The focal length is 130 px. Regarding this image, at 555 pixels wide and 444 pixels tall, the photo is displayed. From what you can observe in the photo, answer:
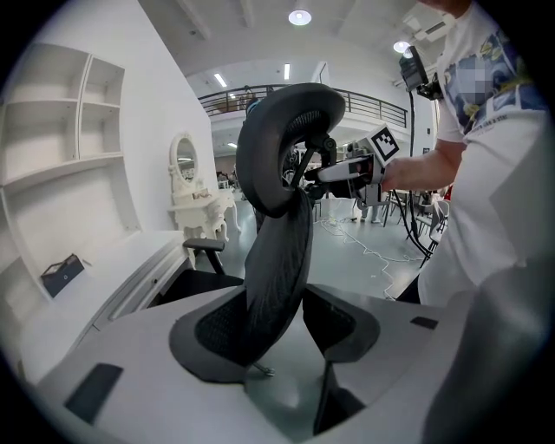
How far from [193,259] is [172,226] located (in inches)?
19.09

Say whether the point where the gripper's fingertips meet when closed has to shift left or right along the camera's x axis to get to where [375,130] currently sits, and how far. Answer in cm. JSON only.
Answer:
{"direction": "right", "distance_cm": 17.1}

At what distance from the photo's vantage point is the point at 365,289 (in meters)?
1.013

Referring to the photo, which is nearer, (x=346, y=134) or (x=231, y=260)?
(x=231, y=260)

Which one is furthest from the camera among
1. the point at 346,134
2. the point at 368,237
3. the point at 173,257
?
the point at 346,134

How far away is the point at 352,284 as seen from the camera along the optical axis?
110.1 centimetres

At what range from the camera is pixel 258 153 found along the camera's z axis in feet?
0.384

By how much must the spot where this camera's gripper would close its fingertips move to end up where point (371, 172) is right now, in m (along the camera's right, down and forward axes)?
(0.171, -0.145, 0.095)

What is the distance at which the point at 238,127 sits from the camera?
3418 mm

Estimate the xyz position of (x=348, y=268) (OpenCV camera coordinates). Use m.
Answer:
(0.805, 0.533, 1.307)

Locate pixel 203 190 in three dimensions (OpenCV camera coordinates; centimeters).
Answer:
(-95.0, -40.0, 155.6)

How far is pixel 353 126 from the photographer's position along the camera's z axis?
3.177 m

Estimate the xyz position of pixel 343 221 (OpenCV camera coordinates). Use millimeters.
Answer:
(1354, 13, 2443)

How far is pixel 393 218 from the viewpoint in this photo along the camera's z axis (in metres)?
2.459

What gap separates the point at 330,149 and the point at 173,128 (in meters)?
1.707

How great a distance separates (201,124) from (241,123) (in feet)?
6.894

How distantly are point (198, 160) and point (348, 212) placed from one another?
314.7cm

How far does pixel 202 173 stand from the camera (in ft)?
5.695

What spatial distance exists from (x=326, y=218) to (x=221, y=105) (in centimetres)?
467.9

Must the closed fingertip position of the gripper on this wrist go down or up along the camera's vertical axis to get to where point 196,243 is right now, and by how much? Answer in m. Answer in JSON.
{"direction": "down", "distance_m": 0.069}

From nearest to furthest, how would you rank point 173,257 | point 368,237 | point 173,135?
point 173,257
point 173,135
point 368,237

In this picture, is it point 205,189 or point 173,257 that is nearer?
point 173,257

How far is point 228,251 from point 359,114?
16.683 ft

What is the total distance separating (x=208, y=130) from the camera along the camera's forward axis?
1.857 m

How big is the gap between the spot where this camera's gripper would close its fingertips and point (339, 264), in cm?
154.3

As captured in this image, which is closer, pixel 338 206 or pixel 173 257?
pixel 173 257

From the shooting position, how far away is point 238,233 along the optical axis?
85.59 inches
